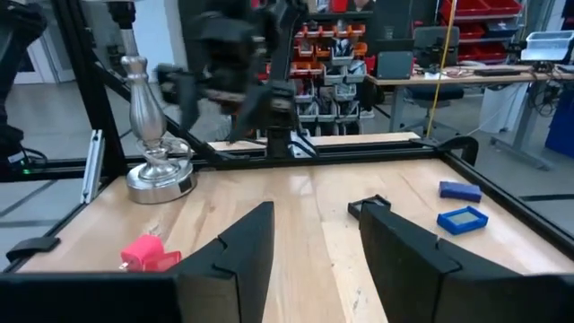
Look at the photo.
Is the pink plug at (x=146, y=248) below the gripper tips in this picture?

Yes.

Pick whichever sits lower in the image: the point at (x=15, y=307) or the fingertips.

The point at (x=15, y=307).

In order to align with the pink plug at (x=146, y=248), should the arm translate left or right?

Left.

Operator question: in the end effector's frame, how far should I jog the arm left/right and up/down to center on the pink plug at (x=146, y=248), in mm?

Left: 188 mm, down: 171 mm.

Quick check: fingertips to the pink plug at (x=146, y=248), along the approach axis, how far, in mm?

203 mm.

